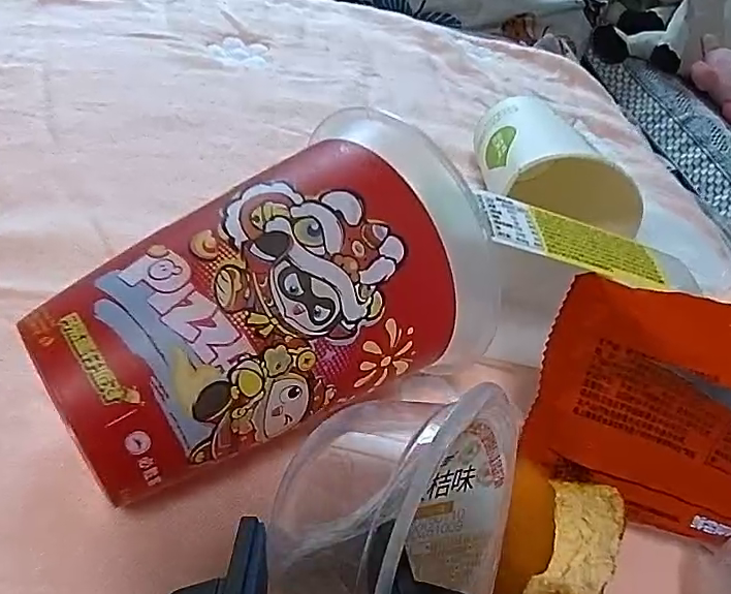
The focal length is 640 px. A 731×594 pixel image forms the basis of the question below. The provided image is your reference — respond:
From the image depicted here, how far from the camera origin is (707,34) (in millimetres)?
1120

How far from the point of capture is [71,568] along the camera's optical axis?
0.143 m

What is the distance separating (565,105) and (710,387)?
0.361 meters

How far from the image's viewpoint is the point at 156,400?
0.133 metres

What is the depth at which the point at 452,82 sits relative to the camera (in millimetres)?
434

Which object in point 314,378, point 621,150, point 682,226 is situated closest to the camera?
point 314,378

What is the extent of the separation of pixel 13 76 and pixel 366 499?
32.4cm

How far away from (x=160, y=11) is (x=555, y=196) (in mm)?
307

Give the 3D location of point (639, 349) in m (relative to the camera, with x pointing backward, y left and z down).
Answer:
(-0.173, -0.080, 0.013)

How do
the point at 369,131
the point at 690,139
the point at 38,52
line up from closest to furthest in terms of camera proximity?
the point at 369,131, the point at 38,52, the point at 690,139

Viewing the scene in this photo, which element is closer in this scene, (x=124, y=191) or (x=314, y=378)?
(x=314, y=378)

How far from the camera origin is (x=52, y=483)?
158mm

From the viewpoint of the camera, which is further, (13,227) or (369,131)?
(13,227)

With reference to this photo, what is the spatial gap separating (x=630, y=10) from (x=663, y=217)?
110.5 centimetres

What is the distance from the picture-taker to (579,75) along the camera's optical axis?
0.527m

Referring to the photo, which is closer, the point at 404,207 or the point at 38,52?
the point at 404,207

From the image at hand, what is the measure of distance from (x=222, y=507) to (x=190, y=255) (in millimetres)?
73

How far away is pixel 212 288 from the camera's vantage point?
142mm

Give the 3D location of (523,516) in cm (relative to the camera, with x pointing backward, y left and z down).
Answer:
(-16.7, -4.5, 6.0)

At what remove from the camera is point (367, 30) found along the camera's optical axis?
1.522 ft

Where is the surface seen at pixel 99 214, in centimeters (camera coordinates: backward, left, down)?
(-24.0, 10.6, -3.6)

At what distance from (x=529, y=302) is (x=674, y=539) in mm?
107

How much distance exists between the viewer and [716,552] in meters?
0.184
